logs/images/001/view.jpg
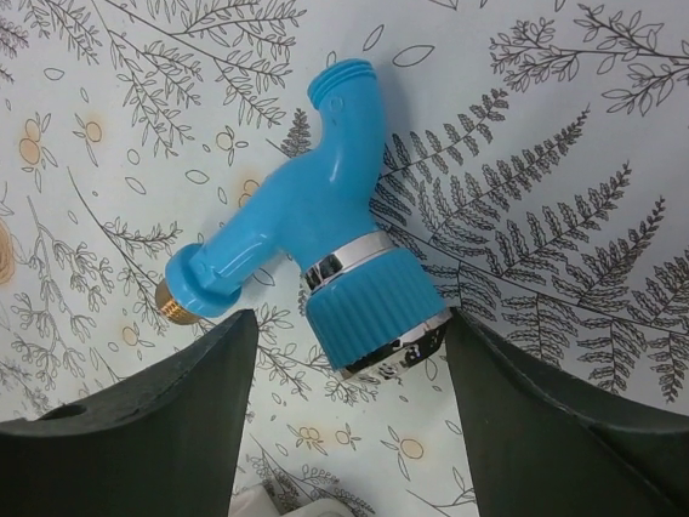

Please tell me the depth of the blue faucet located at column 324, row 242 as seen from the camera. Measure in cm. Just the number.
13.3
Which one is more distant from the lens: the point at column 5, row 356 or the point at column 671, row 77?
point at column 5, row 356
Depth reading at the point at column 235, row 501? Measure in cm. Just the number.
20.2
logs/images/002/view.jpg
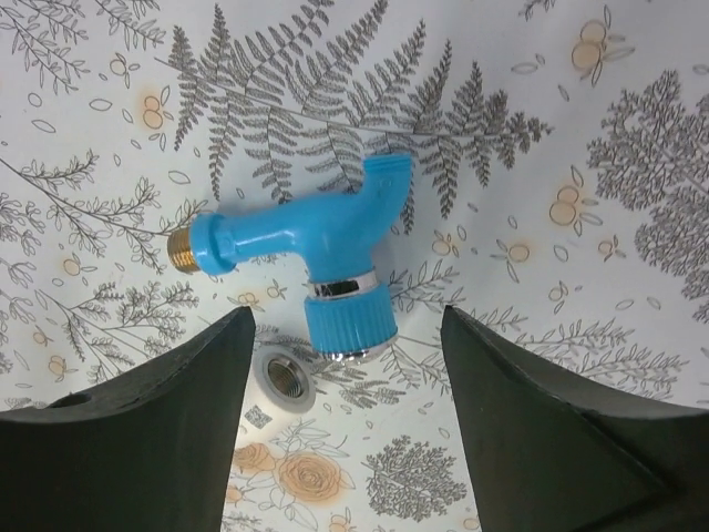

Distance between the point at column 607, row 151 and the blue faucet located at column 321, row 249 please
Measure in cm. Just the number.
12.0
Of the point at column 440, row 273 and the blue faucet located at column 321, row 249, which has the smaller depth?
blue faucet located at column 321, row 249
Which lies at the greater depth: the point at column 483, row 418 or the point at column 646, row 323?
point at column 646, row 323
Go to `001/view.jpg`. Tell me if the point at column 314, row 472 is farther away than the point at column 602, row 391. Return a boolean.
True
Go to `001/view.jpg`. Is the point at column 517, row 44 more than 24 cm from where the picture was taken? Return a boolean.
False
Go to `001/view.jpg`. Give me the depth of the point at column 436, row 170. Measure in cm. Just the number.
14.4
